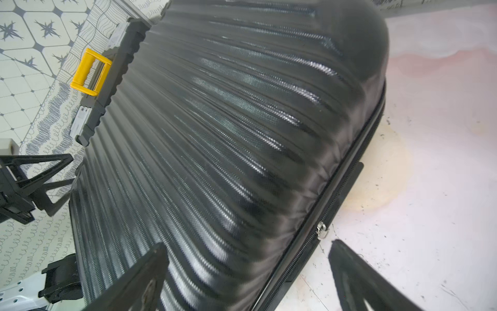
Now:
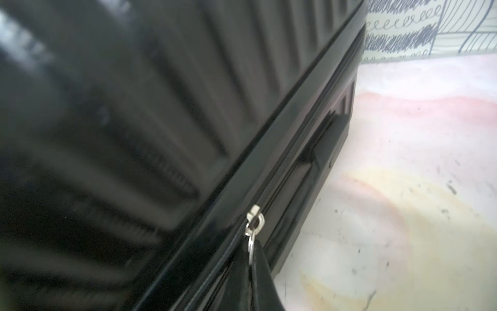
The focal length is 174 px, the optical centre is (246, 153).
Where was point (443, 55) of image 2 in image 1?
[407, 10]
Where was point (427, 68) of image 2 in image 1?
[393, 26]
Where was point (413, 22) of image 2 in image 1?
out of view
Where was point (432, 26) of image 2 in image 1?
out of view
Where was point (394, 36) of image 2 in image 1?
out of view
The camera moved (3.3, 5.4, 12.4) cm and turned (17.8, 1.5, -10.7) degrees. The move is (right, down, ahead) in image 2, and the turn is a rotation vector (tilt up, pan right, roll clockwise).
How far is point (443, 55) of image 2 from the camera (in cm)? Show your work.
Same point in image 1: (407, 10)
Lens distortion: small, but non-square pixels can throw off triangulation
Estimated depth ≈ 24.4 cm
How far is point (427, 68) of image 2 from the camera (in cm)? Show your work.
Same point in image 1: (393, 26)
Lens distortion: small, but non-square pixels can throw off triangulation
Estimated depth ≈ 24.1 cm
